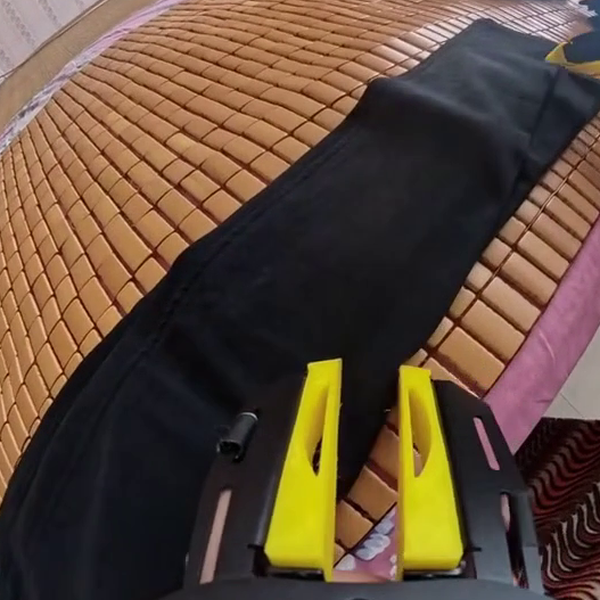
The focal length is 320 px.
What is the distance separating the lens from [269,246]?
21.8 cm

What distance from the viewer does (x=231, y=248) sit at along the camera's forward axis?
0.729 ft

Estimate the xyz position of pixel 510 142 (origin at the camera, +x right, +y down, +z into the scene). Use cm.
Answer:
(16.5, -14.2, 21.7)

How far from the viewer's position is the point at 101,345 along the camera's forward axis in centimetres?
22.5

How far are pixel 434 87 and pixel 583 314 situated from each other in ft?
0.812

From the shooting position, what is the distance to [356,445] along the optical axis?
0.548 feet

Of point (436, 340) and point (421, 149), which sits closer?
point (436, 340)

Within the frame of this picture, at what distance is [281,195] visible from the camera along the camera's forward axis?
0.236 meters

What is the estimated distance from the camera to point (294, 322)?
0.196m

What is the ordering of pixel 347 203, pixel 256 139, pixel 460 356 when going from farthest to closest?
pixel 256 139 → pixel 347 203 → pixel 460 356

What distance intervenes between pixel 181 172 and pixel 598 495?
19.91 inches

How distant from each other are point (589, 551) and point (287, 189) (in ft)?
1.295

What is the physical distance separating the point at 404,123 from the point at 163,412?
0.280 meters

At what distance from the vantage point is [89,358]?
0.224 m

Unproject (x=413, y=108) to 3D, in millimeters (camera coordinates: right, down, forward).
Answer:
(87, -168, 241)

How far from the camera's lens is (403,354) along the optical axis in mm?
179

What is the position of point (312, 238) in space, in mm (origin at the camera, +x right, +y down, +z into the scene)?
(8, -41, 214)

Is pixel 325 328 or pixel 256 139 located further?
pixel 256 139

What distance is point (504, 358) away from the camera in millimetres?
170

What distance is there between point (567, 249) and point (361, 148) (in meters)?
0.178

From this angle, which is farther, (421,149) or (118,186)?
(118,186)

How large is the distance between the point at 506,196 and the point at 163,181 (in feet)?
0.968

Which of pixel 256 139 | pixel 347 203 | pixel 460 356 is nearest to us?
pixel 460 356
